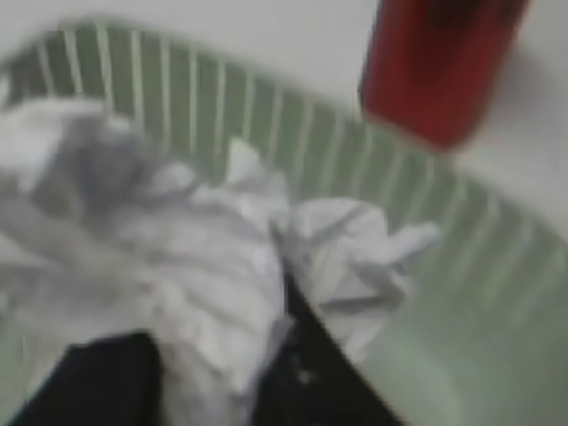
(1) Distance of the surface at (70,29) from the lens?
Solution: 33.0 centimetres.
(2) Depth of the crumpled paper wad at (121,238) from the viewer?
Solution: 10.2 centimetres.
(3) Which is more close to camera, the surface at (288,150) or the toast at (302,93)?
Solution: No toast in this image.
